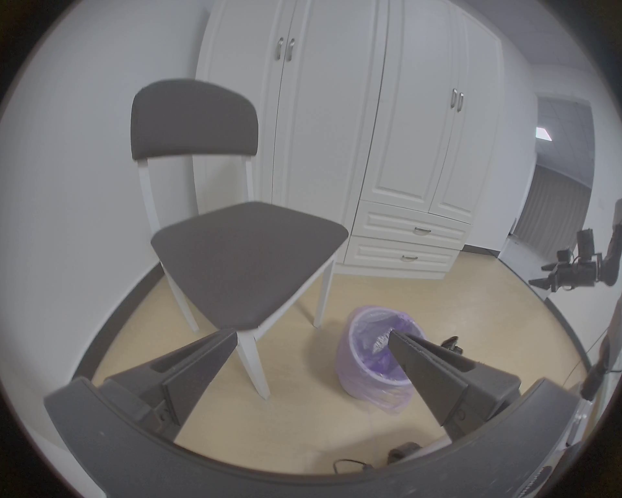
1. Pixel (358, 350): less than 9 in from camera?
no
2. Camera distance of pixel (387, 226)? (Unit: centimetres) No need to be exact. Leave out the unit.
81
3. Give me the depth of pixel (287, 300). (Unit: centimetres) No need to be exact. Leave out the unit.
23
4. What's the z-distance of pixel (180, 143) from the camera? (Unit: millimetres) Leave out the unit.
299
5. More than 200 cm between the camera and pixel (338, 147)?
no
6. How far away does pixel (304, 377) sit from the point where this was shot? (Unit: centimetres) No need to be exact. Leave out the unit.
47
